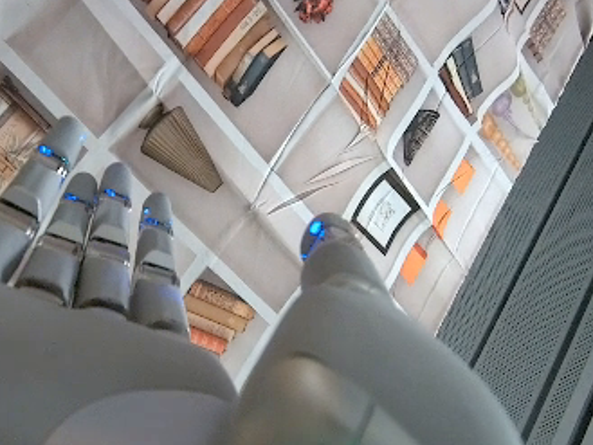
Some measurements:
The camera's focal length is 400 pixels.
depth of the spot at (415, 235): 0.795 m
the spot at (474, 290) distance from the spot at (184, 182): 1.386 m
the spot at (474, 290) depth estimate: 1.665 m
closer to camera (the spot at (264, 182) vs the spot at (539, 128)): The spot at (264, 182)
shallower of the spot at (222, 206) and the spot at (431, 206): The spot at (222, 206)
estimated depth of the spot at (184, 182): 0.529 m
3D distance between the spot at (539, 128) and the spot at (415, 235): 0.386 m
